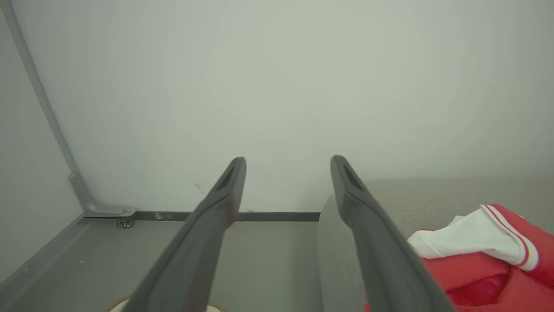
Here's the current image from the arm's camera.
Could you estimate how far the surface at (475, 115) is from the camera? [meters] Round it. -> 0.66
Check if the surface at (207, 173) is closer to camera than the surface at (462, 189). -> no
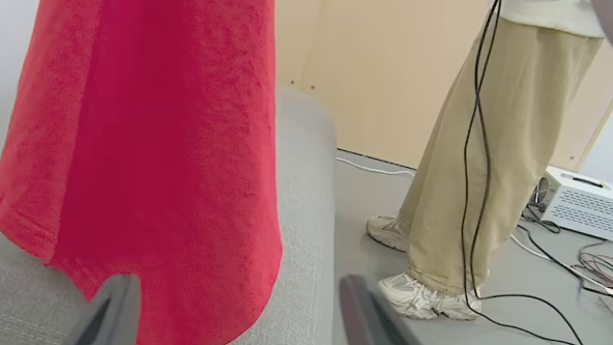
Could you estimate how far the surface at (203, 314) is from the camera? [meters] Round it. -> 0.36
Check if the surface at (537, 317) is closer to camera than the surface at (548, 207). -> yes
